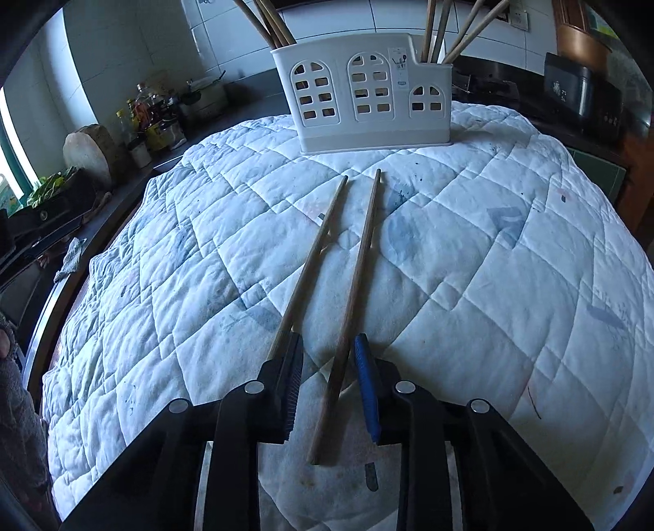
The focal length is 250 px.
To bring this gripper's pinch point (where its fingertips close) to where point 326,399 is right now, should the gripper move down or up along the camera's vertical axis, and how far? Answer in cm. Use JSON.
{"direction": "down", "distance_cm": 2.2}

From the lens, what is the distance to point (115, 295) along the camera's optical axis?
0.665ft

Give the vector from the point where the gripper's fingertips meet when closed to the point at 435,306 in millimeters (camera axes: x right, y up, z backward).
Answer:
(62, 20, -5)

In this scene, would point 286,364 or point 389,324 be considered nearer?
point 286,364

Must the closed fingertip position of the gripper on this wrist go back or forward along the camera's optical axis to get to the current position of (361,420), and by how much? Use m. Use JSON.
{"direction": "back", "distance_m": 0.024}

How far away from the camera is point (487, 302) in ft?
0.42

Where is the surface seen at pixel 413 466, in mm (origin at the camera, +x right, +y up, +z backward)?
(21, -45, -45)

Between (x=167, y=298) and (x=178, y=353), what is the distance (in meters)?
0.06

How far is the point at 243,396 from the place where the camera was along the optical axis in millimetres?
72

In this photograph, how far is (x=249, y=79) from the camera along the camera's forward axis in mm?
750

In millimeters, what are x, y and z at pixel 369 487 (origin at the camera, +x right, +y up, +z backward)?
(19, -94, -83)

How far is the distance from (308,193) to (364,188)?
0.05 metres

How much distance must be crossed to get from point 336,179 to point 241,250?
11.5 cm

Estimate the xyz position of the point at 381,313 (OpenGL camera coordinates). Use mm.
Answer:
(31, -20, -139)

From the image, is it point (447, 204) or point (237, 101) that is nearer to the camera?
point (447, 204)

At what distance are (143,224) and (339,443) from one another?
36.4cm

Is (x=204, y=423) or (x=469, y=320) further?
(x=469, y=320)

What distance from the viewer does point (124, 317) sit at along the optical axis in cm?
17.9

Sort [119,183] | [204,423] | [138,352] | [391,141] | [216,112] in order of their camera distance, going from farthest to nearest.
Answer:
[216,112], [119,183], [391,141], [138,352], [204,423]

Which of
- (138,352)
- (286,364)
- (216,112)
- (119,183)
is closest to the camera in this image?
(286,364)

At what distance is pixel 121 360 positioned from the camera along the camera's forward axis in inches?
5.90

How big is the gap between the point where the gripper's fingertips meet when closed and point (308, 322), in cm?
2.1

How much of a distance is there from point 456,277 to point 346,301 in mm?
72

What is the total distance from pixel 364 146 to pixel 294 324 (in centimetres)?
22.7

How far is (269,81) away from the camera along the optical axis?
764 mm

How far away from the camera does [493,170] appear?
20.6 cm

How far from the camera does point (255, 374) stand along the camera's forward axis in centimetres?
12.8
